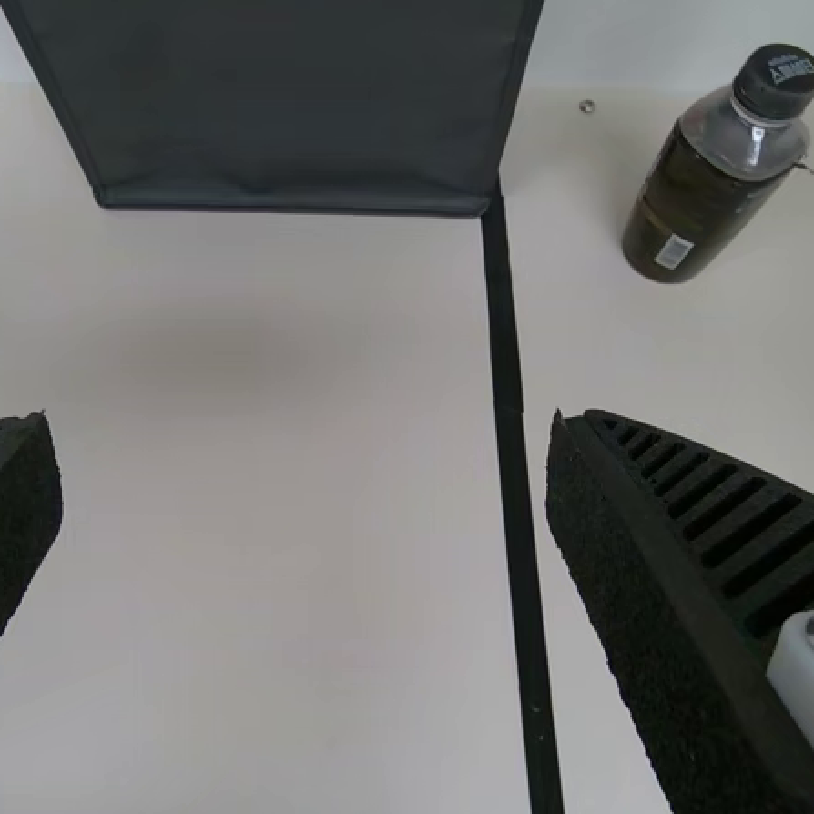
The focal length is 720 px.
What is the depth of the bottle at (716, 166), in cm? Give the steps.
Physical span ≈ 16.4 cm
Opposite edges: (632, 263), (813, 56)
Apparent span = √((813 − 632)² + (263 − 56)²) = 275 px
Depth = focal length × physical span / apparent span = 720 × 16.4 / 275 = 42.9 cm
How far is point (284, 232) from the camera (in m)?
0.53
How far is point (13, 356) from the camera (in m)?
0.49
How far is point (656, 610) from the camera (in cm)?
7.6
